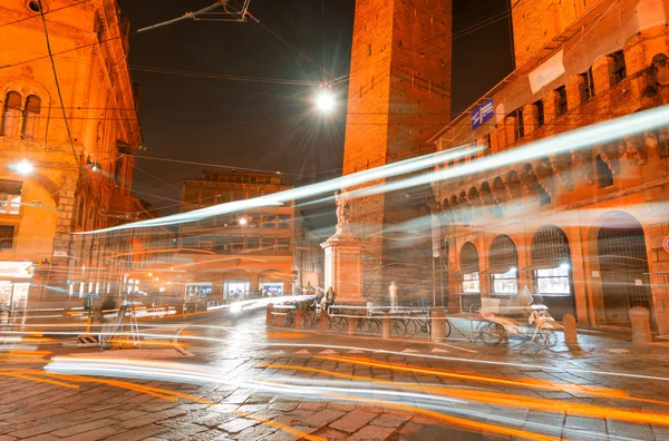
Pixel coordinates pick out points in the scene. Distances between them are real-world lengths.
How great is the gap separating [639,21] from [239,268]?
38.1m

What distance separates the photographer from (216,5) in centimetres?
800

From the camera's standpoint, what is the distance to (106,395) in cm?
462

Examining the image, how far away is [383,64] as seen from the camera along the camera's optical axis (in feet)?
92.5

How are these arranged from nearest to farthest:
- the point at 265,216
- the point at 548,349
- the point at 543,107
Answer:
the point at 548,349, the point at 543,107, the point at 265,216

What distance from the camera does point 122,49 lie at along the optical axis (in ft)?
76.7

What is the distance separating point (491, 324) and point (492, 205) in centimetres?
1111

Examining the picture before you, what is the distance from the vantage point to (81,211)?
61.1ft

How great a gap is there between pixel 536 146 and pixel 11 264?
21.9 meters

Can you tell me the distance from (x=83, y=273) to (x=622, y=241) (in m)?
22.4

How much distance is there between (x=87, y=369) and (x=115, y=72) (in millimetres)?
23563

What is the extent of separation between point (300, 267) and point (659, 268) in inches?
1484

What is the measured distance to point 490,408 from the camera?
4105mm

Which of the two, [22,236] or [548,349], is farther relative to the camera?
[22,236]

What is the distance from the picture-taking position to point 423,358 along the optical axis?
7.12 m

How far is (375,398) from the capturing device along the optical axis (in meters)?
4.48

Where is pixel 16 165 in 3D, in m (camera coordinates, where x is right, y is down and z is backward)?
(-13.17, -2.28, -16.02)

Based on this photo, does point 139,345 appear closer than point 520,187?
Yes

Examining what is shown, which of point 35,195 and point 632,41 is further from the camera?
point 35,195

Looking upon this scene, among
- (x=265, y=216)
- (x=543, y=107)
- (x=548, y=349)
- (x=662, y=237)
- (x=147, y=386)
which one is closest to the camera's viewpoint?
(x=147, y=386)

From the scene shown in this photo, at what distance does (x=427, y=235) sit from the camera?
27.3 m

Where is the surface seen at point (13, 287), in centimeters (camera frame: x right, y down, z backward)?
(-1239, 261, -1496)

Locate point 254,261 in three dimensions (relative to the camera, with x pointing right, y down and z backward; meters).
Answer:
(-8.77, 4.48, -42.59)
